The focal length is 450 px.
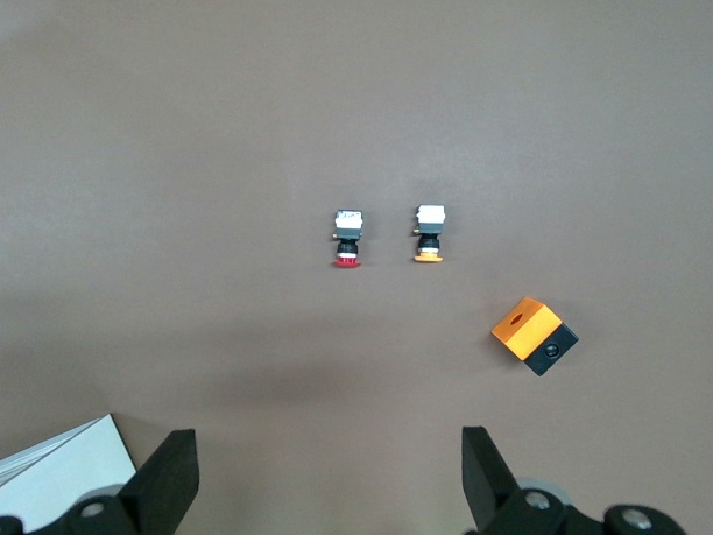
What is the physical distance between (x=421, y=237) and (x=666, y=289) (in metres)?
0.360

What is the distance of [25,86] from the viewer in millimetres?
652

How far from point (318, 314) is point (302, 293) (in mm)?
39

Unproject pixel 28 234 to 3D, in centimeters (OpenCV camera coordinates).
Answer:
(-48.9, -4.9, 66.9)

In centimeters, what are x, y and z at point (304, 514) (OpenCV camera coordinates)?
(-8.0, 38.0, 68.5)

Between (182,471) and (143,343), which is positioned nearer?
(182,471)

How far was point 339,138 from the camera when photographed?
63.8 cm

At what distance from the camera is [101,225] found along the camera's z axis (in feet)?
2.176

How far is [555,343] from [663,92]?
1.238 ft

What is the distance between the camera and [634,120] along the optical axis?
2.022 ft

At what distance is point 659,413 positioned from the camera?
0.647 metres

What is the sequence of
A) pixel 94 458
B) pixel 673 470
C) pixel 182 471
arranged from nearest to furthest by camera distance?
pixel 182 471 → pixel 94 458 → pixel 673 470

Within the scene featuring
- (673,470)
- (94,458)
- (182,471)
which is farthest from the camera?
(673,470)

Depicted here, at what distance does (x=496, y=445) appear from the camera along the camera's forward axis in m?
0.662

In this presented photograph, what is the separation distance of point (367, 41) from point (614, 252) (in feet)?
1.495

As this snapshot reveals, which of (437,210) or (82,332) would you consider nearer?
(437,210)

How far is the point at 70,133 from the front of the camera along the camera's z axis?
0.654 m

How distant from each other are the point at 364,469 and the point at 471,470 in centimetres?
58.1

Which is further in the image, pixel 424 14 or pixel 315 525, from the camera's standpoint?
pixel 315 525

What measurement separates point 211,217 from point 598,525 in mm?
628

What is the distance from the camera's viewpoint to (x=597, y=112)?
2.027ft

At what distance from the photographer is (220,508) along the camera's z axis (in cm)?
69.0

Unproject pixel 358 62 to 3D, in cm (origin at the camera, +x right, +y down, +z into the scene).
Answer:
(0.2, -28.5, 62.7)
